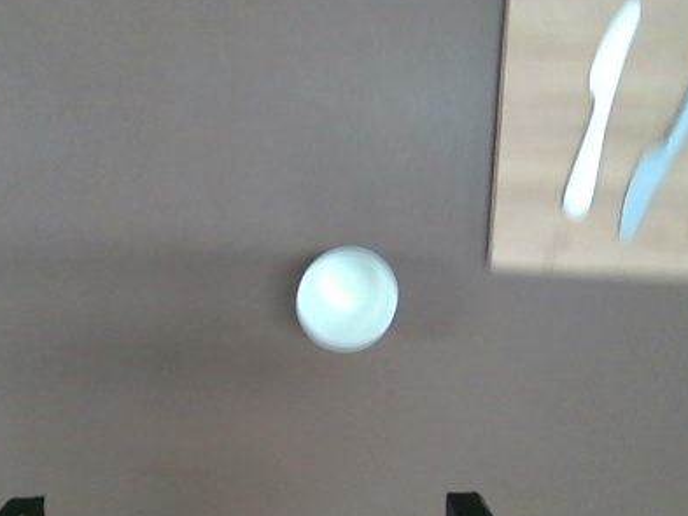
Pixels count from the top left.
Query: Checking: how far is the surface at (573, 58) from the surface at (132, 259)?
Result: 41.8 centimetres
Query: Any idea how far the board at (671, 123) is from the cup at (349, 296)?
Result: 30.2 centimetres
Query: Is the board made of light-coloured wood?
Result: Yes, the board looks like pale wood.
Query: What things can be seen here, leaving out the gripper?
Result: A round whitish cup or bowl, two knives, a wooden board
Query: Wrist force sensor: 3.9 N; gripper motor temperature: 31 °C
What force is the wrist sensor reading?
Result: The wrist force sensor reads 3.9 N.
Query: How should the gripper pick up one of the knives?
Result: Grip it gently by the handle and keep the blade pointed away from people.
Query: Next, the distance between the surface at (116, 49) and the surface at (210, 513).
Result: 43.8 centimetres
